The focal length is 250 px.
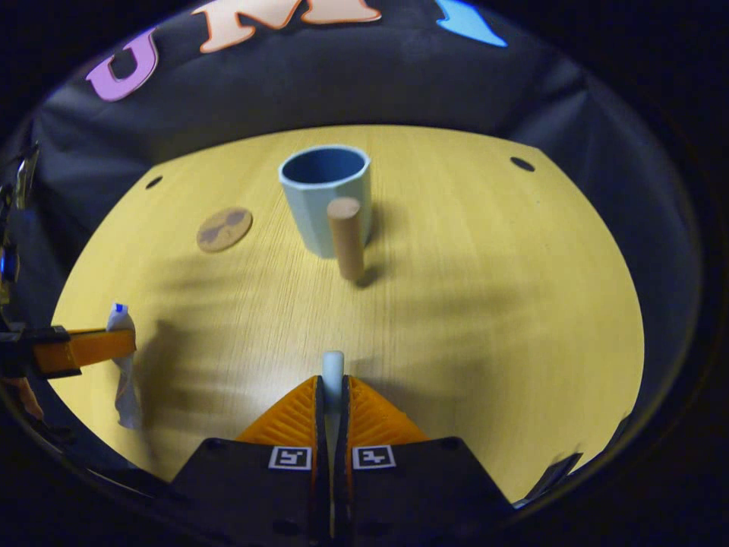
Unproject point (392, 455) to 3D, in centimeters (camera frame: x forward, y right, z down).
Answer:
(5.6, 1.2, 6.4)

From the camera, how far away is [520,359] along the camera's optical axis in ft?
0.56

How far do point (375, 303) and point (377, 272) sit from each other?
0.04 meters

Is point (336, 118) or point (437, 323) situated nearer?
point (437, 323)

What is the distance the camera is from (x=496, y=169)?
329 mm

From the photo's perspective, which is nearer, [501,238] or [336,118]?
[501,238]

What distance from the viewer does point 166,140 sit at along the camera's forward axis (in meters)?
0.39

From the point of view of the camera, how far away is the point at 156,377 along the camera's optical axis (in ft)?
0.53

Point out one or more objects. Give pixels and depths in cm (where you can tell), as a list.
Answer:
- round cork coaster (224, 229): 27.2 cm
- wooden handle (348, 239): 16.6 cm
- toothpaste tube (122, 365)
- pale toothbrush (333, 370): 12.7 cm
- pale green cup (326, 199)

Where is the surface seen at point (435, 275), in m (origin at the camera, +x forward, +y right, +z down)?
(0.222, 0.067, 0.002)

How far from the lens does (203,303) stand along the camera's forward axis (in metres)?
0.21

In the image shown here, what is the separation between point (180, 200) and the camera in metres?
0.32

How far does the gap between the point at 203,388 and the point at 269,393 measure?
0.07m

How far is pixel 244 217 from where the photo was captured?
0.925 feet

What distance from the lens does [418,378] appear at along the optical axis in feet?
0.56

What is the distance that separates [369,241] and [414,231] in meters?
0.05

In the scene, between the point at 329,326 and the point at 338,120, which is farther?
the point at 338,120

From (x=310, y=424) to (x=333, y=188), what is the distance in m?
0.17
